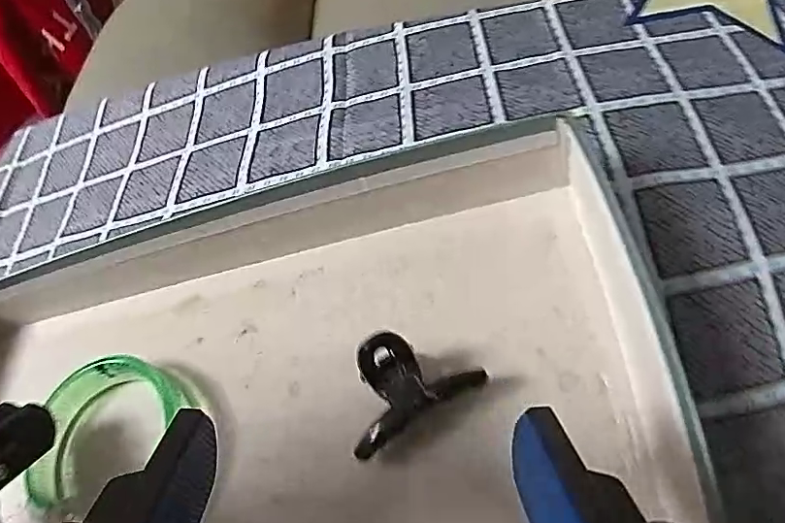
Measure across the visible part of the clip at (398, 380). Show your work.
Real span ≈ 2.7 cm
Opposite edges: (369, 336), (420, 415)
Apparent span = √((420 − 369)² + (415 − 336)²) = 94 px
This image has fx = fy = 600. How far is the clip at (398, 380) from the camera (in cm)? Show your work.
Depth = focal length × real span ÷ apparent span = 600 × 2.7 ÷ 94 = 17.2 cm
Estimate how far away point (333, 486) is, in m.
0.172
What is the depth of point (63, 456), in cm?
20.9
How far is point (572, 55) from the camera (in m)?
0.249
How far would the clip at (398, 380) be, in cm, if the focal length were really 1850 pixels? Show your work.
Depth = focal length × real span ÷ apparent span = 1850 × 2.7 ÷ 94 = 53.1 cm
